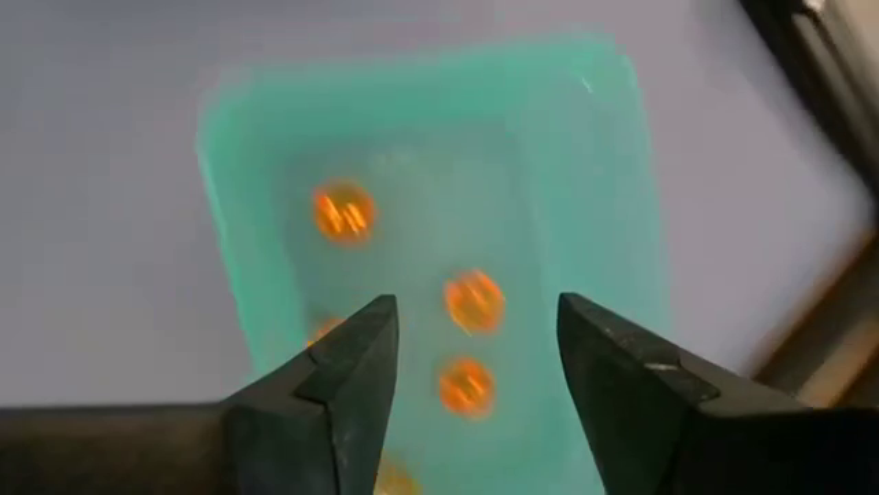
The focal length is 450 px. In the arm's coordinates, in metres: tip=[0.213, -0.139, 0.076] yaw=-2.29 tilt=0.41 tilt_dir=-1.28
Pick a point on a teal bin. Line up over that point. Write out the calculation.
Teal bin: at (591, 193)
Where the gripper would land: (421, 288)
Error right in the image ≈ 0.080 m
Error up in the image ≈ 0.042 m
Image right, in the arm's axes = (cos(yaw), sin(yaw)) = (cos(-2.29), sin(-2.29)) = (-0.659, -0.752)
Image up, in the arm's axes = (-sin(yaw), cos(yaw)) = (0.752, -0.659)
Move = error right × image right + error up × image up = 0.080 × (-0.659, -0.752) + 0.042 × (0.752, -0.659) = (-0.021, -0.088) m
New position = tip + move = (0.213, -0.139) + (-0.021, -0.088) = (0.192, -0.227) m
Distance to move = √((-0.021)² + (-0.088)²) = 0.090 m
Already lined up (within 0.02 m)? 0.090 ≥ 0.02, so no
